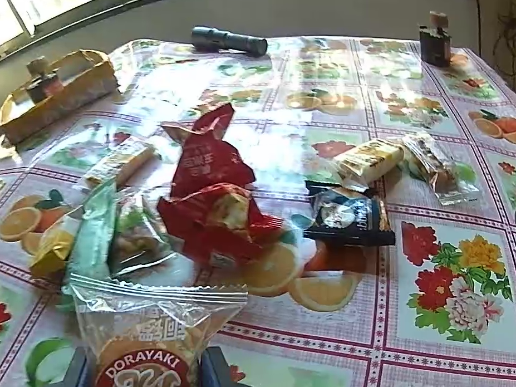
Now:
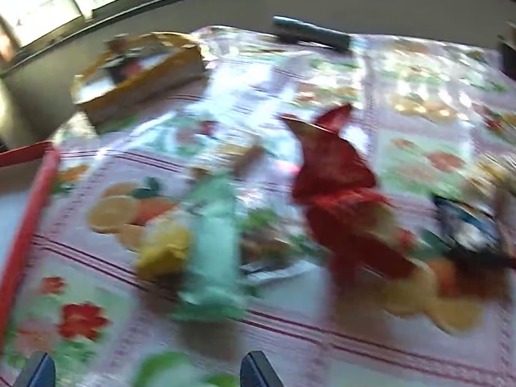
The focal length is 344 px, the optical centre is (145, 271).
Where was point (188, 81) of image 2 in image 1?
[101, 96]
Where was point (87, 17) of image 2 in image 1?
[31, 33]
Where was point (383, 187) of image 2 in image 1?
[259, 180]
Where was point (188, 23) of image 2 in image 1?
[121, 37]
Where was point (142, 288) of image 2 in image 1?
[37, 285]
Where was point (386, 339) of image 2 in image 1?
[247, 318]
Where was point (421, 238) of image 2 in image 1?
[291, 222]
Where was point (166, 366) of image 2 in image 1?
[52, 350]
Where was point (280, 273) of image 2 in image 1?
[151, 265]
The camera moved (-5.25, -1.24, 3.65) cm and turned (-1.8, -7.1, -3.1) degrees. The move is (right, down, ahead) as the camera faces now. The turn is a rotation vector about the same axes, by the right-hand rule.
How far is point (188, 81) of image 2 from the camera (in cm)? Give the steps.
In image 1: (101, 96)
Lens distortion: too large to triangulate
Depth by eye: about 40.3 cm
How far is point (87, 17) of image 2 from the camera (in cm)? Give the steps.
In image 1: (31, 33)
Lens distortion: too large to triangulate
Depth by eye: about 136.4 cm
